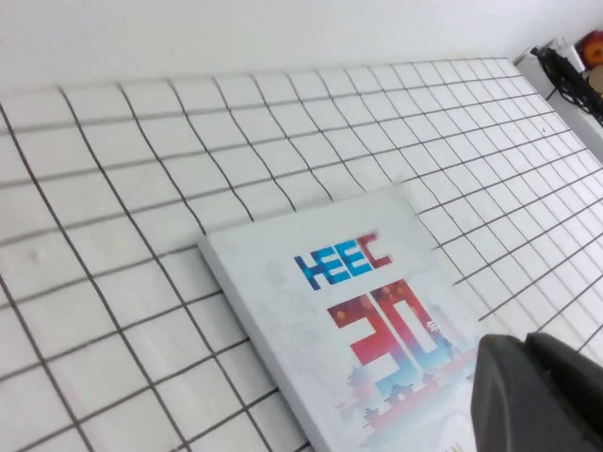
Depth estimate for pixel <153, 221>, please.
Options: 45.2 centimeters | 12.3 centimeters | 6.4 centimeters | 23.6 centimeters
45.2 centimeters
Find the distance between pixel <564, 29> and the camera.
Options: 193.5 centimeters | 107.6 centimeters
107.6 centimeters
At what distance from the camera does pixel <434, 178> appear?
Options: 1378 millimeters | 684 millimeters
684 millimeters
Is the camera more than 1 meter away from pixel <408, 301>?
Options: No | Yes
No
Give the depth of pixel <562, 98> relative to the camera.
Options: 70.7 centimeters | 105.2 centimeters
105.2 centimeters
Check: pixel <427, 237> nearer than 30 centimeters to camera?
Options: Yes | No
No
